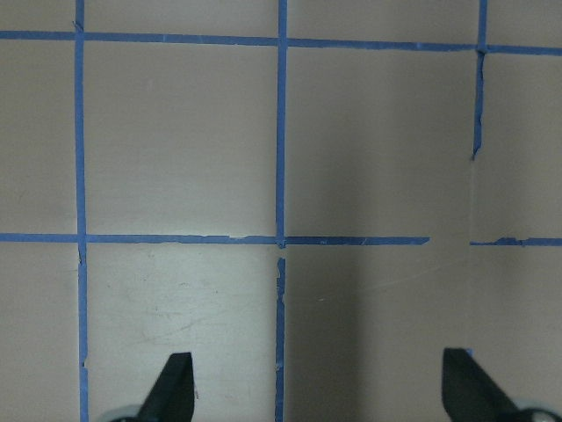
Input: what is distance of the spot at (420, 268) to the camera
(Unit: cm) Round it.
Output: 51 centimeters
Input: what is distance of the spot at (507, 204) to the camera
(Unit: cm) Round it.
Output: 51 centimeters
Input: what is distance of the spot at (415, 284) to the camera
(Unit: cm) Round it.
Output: 51 centimeters
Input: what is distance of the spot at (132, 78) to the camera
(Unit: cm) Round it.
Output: 47 centimeters
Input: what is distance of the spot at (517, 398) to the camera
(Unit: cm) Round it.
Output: 52 centimeters
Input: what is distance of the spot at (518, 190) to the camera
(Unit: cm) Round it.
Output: 50 centimeters
